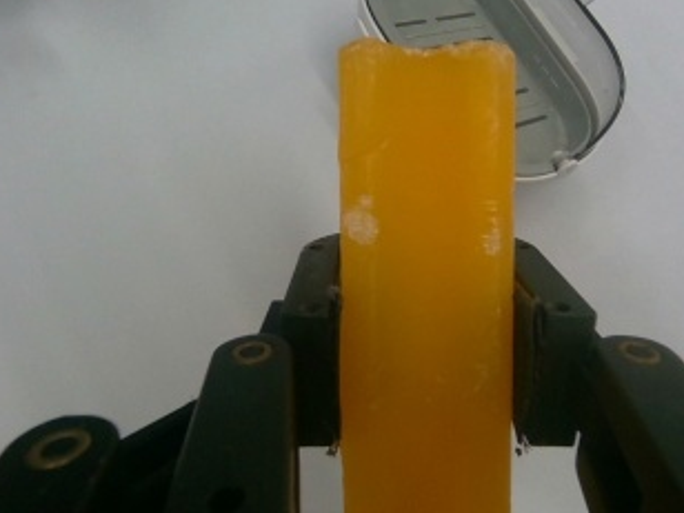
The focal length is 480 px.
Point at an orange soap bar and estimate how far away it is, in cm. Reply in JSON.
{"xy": [425, 98], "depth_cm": 8.0}
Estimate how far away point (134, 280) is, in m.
0.224
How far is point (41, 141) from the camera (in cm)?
24.1
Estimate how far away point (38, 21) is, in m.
0.261
